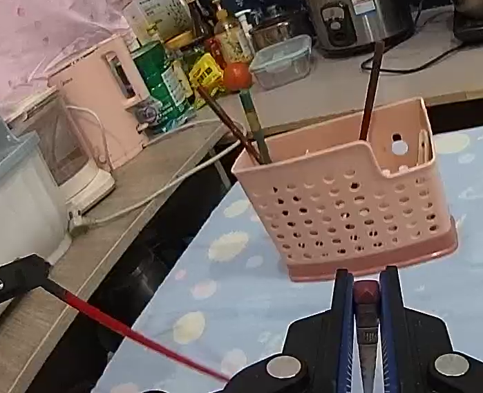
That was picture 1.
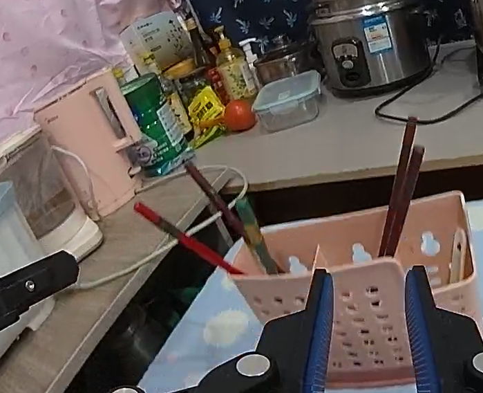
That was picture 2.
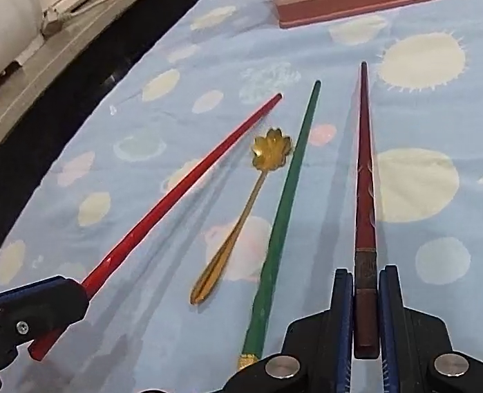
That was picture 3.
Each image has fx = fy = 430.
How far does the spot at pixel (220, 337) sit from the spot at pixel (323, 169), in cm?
about 11.0 centimeters
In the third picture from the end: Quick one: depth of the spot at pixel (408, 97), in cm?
about 65.0 centimeters
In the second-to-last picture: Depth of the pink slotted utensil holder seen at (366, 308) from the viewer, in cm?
about 29.8 centimeters
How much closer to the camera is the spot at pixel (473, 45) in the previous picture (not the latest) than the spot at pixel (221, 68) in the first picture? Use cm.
26.3 centimeters
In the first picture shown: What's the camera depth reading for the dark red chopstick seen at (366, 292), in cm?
about 11.3 centimeters
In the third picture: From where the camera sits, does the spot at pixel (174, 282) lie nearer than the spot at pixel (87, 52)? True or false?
true
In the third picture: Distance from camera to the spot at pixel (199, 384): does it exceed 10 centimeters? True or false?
true
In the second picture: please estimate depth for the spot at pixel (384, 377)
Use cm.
about 33.9 centimeters
